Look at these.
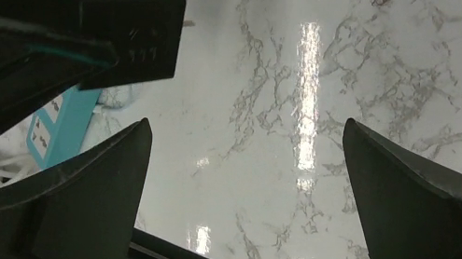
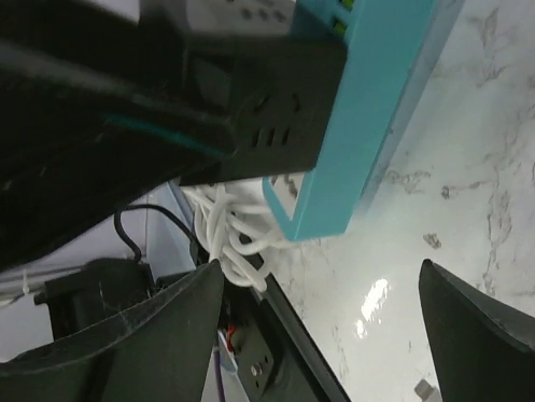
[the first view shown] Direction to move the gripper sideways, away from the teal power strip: right.
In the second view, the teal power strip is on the right.
